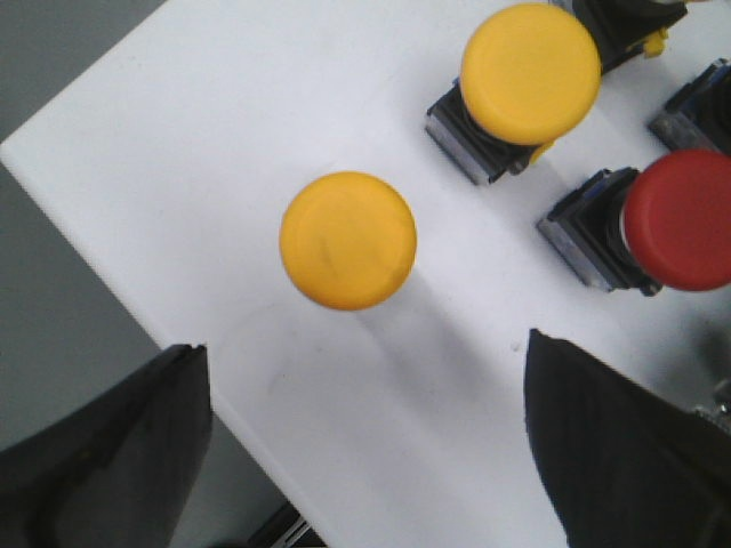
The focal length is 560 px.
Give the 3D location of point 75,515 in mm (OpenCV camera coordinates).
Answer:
(-34, 31, 66)

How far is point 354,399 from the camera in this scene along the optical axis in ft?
0.732

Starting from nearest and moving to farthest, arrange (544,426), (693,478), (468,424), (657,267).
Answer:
(693,478) → (544,426) → (657,267) → (468,424)

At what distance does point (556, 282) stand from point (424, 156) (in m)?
0.074

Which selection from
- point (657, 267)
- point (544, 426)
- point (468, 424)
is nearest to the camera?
point (544, 426)

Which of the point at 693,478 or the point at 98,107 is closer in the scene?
the point at 693,478

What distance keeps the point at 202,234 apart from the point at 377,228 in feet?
0.330

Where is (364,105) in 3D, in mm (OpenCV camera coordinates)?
(-1, -58, 228)

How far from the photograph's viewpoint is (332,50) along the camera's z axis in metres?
0.229

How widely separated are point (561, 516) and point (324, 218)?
0.089m

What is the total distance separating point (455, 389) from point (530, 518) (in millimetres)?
58

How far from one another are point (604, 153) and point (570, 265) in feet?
0.158

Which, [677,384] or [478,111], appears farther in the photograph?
[677,384]

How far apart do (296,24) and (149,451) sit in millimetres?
189

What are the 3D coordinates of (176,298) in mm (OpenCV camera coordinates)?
(-76, 20, 225)

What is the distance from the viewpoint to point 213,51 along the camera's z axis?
228mm

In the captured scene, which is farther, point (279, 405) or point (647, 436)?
point (279, 405)

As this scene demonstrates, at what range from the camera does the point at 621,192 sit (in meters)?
0.179

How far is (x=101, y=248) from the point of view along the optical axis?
226mm

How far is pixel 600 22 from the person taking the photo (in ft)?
0.647

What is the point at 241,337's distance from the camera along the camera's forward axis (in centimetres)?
22.5

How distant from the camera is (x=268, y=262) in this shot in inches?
8.88

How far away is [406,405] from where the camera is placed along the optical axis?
223 mm
